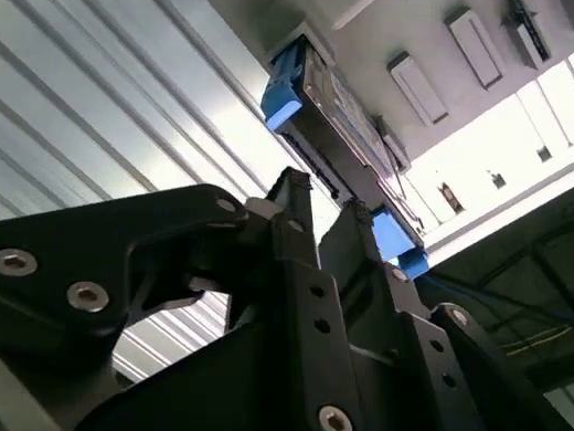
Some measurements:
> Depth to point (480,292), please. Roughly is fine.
~1328 mm
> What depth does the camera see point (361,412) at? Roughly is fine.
~66 mm
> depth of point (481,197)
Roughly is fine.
~378 mm
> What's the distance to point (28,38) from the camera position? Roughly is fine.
~333 mm
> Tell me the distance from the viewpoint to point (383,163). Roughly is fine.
~242 mm
